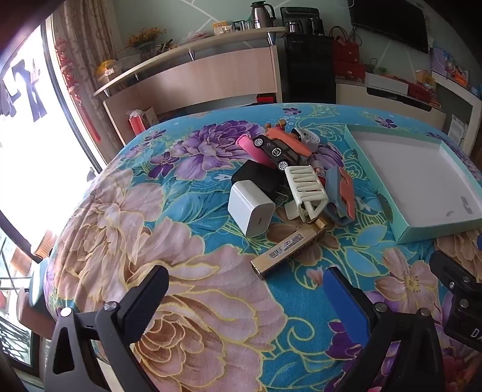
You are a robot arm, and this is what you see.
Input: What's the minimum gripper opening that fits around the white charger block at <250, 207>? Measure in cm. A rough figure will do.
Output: About 5 cm
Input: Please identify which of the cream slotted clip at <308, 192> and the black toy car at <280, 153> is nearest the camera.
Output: The cream slotted clip
